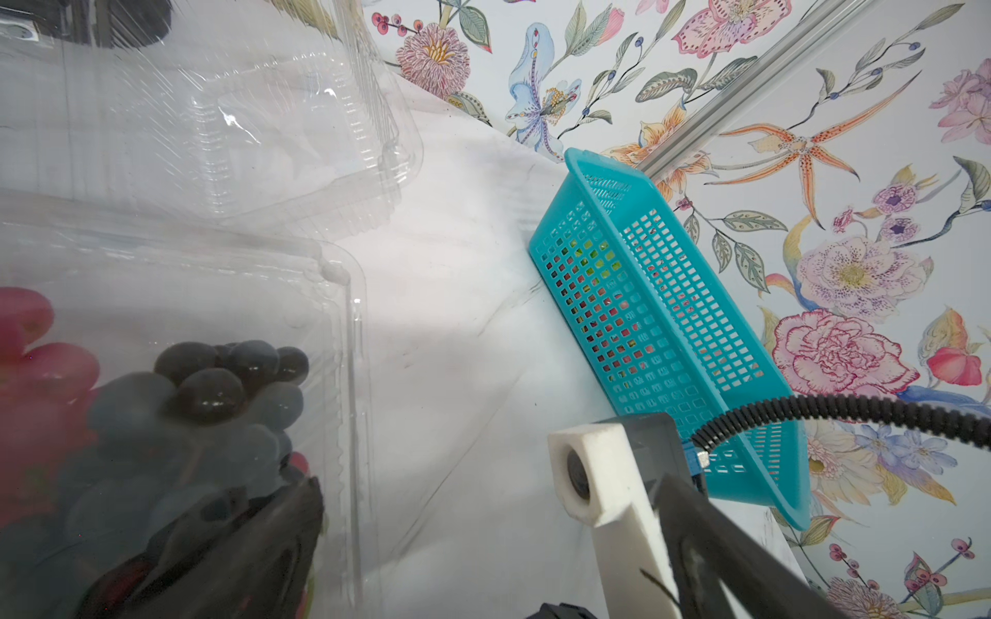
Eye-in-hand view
What offset, measured in the gripper's frame, separates the fingertips from the container near column 204, row 112?
a: left 18.7 cm, up 8.9 cm, forward 19.2 cm
b: left 18.7 cm, down 8.9 cm, forward 19.2 cm
c: right 18.7 cm, down 8.9 cm, forward 19.2 cm
d: right 18.7 cm, up 8.9 cm, forward 19.2 cm
a: left 18.7 cm, up 8.9 cm, forward 19.2 cm
Lateral offset, tool tip to the teal basket near column 676, row 353?
a: left 15.0 cm
b: right 15.0 cm
b: right 15.0 cm
Forward gap along the tool axis between gripper tips and the teal basket near column 676, row 353?
a: 9.2 cm
b: 17.1 cm
b: 17.1 cm
